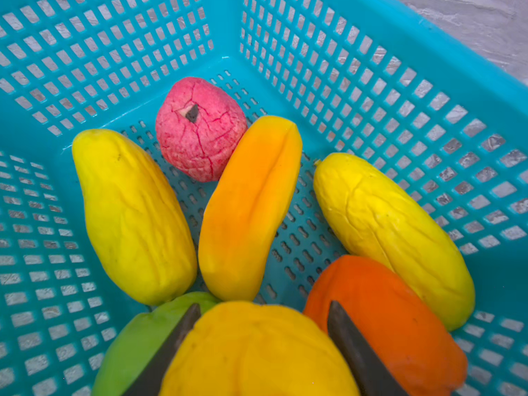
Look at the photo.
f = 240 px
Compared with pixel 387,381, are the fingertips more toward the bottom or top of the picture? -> top
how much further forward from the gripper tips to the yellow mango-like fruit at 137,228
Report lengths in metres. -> 0.048
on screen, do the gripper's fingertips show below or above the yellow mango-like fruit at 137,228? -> below
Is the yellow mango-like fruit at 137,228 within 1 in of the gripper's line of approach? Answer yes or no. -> no
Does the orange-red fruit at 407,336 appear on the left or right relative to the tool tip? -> right
